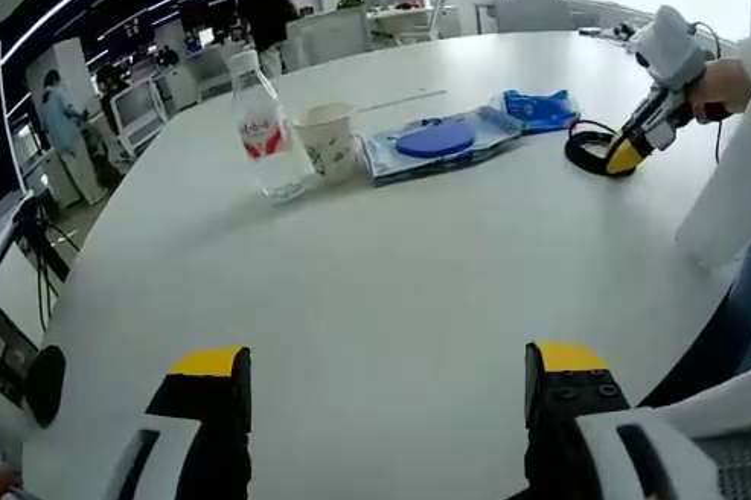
- Would pushing the blue disc toward the paper cup send it rightward in this image?
A. yes
B. no
- B. no
- If the picture were reflected across its vertical centre line, is the blue disc then to the left or right of the bottle at x=264, y=127?
A. right
B. left
- B. left
